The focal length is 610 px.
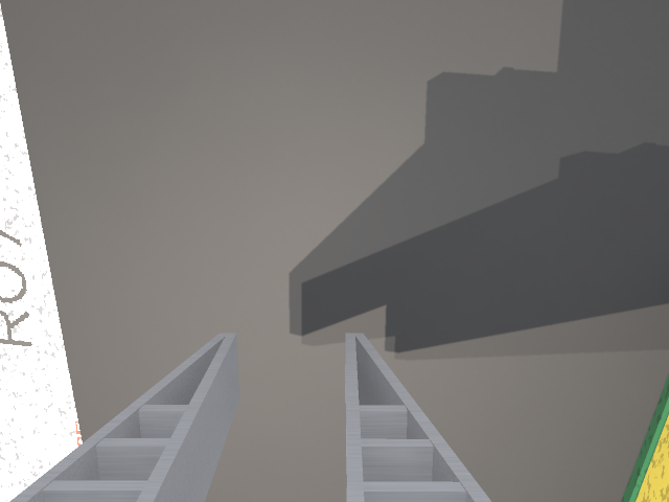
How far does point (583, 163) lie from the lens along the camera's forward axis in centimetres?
11.3

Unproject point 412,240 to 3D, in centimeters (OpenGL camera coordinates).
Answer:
(1.6, 0.2, -12.5)

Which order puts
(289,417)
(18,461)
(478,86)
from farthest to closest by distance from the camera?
(18,461)
(289,417)
(478,86)

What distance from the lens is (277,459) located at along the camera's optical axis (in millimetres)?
143

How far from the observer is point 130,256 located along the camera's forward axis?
14.4cm

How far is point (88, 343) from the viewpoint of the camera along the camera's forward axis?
152 millimetres

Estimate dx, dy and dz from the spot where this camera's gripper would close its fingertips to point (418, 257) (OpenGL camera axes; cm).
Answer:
(2.5, 2.1, -0.8)

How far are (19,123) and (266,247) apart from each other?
70mm

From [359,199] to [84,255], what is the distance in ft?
0.231

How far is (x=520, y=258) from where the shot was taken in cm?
11.9

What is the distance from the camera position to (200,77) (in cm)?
13.1

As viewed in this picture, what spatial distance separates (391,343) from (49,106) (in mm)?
96

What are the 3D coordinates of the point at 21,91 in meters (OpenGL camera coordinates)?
(-0.074, 0.038, -0.144)

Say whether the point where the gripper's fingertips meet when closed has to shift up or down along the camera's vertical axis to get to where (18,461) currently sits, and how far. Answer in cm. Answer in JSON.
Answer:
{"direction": "down", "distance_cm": 3.6}

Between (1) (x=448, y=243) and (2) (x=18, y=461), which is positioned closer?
(1) (x=448, y=243)

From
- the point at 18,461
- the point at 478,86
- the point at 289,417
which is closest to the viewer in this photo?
the point at 478,86

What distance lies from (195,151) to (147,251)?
1.06 inches

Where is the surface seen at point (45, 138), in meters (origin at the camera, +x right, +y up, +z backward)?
(-0.069, 0.027, -0.144)

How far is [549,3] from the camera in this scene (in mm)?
110

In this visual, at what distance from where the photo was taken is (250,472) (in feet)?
0.480

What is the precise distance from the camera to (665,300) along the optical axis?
11.4cm

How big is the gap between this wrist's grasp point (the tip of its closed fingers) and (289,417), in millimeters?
29

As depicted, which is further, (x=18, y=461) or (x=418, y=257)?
(x=18, y=461)

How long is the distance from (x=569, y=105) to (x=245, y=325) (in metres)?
0.082

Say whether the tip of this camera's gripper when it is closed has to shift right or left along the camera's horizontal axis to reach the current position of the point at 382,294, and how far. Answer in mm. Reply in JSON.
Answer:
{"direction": "right", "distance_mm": 18}

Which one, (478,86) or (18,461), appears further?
(18,461)
